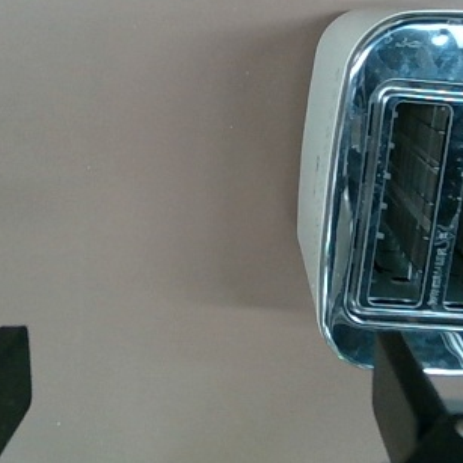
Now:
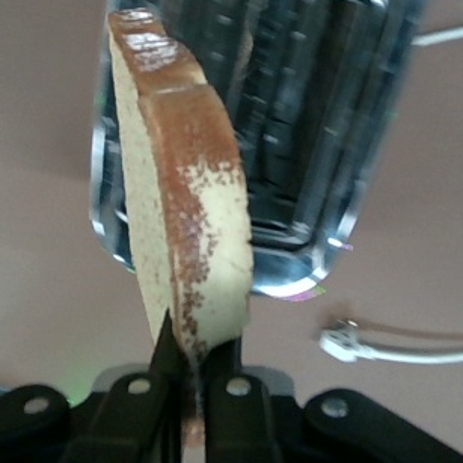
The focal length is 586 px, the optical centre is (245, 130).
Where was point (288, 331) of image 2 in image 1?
hidden
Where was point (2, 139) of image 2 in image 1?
[174, 278]
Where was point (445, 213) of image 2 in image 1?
out of view
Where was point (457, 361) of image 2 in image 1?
out of view
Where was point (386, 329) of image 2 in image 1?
out of view
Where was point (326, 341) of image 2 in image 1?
out of view
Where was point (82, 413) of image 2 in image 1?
on the gripper
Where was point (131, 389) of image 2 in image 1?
on the gripper
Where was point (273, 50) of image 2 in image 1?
out of view
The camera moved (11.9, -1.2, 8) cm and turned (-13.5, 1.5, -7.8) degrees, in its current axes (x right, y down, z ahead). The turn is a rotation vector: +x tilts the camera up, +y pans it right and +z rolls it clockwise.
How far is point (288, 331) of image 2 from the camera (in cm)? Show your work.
Same point in image 1: hidden, so can't triangulate
Estimated depth ≈ 61.3 cm
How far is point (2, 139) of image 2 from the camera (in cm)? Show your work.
Same point in image 1: (174, 278)
Lens distortion: small
Corrected for the turn = (174, 278) rotated by (13.5, -1.5, 7.8) degrees = (151, 126)
Shift in x = 151 - 2 = 149 px
Pixels from centre = 151 - 245 = -94 px
Depth = (focal length * move right - pixels from centre * move ahead) / shift = (586 * 11.9 - (-94) * 8) / 149 = (6973.4 - (-752)) / 149 = 7725.4 / 149 = 51.8 cm
